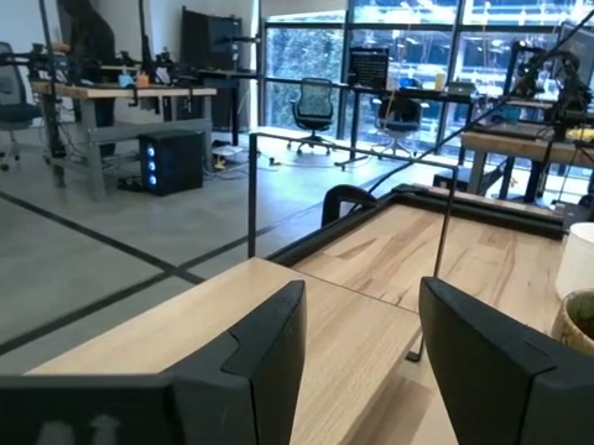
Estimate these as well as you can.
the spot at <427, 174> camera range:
3.76 metres.
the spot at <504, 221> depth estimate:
0.70 metres.
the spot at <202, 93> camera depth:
3.54 metres.
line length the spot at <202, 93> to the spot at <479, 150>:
2.49 metres.
